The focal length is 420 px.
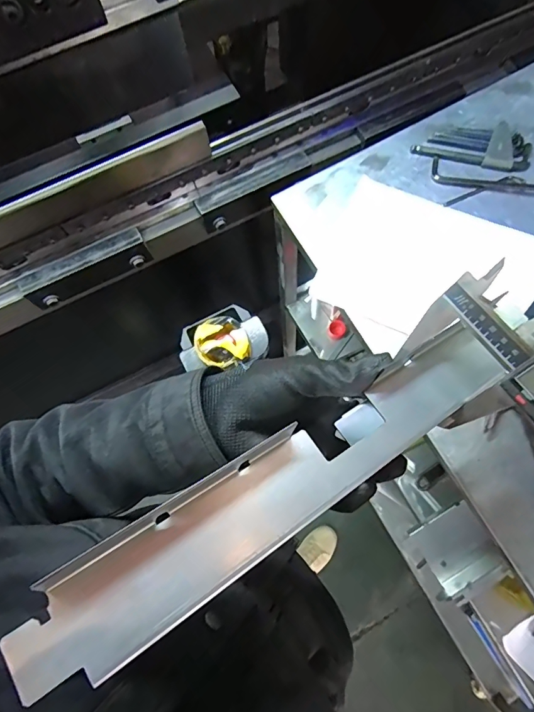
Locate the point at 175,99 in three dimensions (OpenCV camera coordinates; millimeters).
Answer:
(-188, -528, 887)

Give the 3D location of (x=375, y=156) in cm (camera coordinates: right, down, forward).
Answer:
(17.1, -31.2, 66.1)

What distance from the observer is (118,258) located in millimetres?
686

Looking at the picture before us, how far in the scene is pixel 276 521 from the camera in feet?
0.731

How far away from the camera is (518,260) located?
59.0cm

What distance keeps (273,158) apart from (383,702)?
1.580 metres

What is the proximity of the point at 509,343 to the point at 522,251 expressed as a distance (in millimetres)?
417

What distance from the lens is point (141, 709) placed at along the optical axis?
0.222 meters

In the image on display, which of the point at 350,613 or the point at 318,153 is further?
the point at 350,613

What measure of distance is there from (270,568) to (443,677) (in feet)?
3.946

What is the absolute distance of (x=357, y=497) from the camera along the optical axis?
0.281 metres

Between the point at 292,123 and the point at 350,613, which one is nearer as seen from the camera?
the point at 292,123

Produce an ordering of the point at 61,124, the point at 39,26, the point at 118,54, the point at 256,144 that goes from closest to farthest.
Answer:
the point at 39,26 → the point at 118,54 → the point at 61,124 → the point at 256,144

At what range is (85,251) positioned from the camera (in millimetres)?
678

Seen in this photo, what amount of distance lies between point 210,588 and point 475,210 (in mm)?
637

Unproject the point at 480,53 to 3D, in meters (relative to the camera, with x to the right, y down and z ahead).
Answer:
(0.363, -0.511, 0.717)

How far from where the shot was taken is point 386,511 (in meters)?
1.359

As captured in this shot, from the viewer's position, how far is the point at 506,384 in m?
0.259

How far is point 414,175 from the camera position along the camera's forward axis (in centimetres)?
64.4

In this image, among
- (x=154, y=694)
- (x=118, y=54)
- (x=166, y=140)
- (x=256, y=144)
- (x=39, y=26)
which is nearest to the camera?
(x=154, y=694)

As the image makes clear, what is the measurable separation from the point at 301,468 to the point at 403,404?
8.5 centimetres

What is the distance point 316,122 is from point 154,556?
2.300ft

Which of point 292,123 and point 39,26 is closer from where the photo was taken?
point 39,26
